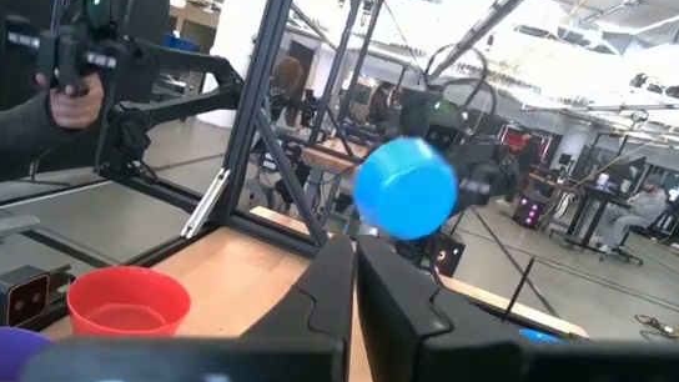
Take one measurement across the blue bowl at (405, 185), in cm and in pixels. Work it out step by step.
Actual span ≈ 13.2 cm
Edges: (370, 156), (439, 225)
Apparent span = √((439 - 370)² + (225 - 156)²) = 98 px
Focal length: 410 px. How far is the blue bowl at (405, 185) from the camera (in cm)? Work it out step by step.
Depth = focal length × actual span / apparent span = 410 × 13.2 / 98 = 55.2 cm
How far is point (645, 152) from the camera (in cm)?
421.5
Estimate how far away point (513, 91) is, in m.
4.354
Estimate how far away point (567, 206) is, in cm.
440.4
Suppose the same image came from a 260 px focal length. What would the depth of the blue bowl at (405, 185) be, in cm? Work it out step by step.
Depth = focal length × actual span / apparent span = 260 × 13.2 / 98 = 35.0 cm
